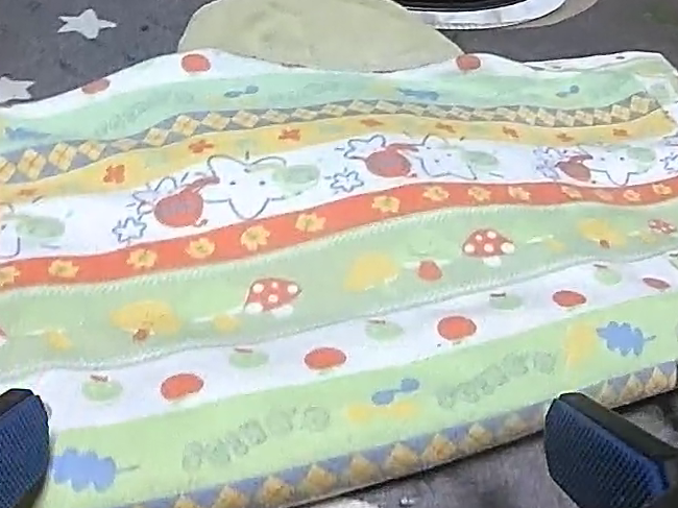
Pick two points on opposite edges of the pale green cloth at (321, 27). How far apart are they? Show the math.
Real size ≈ 10.8 cm
Edges: (188, 22), (442, 33)
Size in the image = √((442 - 188)² + (33 - 22)²) = 254 px
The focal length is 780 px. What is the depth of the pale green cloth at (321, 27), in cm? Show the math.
Depth = focal length · real size / size in the image = 780 · 10.8 / 254 = 33.2 cm
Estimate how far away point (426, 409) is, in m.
0.177
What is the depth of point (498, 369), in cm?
18.6
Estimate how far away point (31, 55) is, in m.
0.308
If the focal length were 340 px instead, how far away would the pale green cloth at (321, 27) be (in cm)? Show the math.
Depth = focal length · real size / size in the image = 340 · 10.8 / 254 = 14.5 cm
